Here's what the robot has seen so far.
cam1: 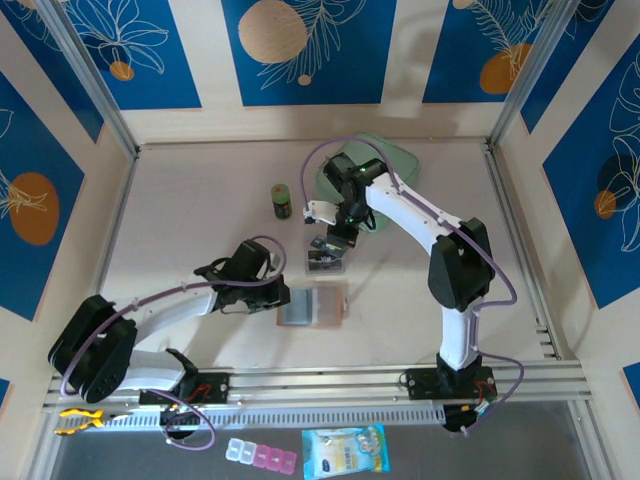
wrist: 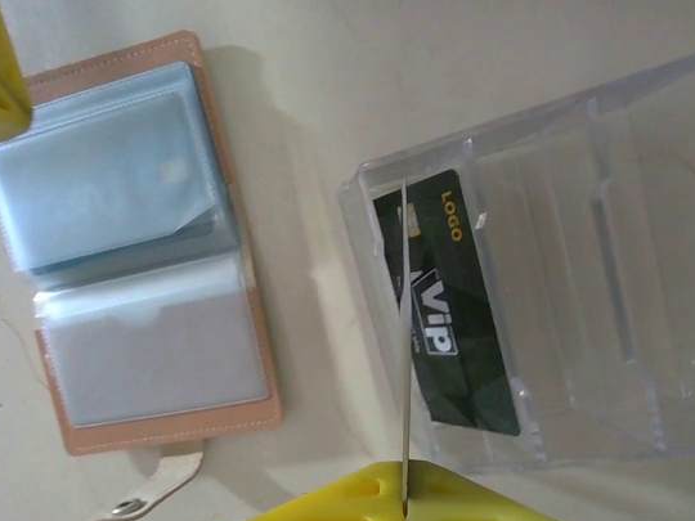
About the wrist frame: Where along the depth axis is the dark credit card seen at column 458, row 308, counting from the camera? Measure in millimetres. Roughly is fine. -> About 162 mm
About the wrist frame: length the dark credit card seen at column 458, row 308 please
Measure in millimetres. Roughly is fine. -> About 84 mm
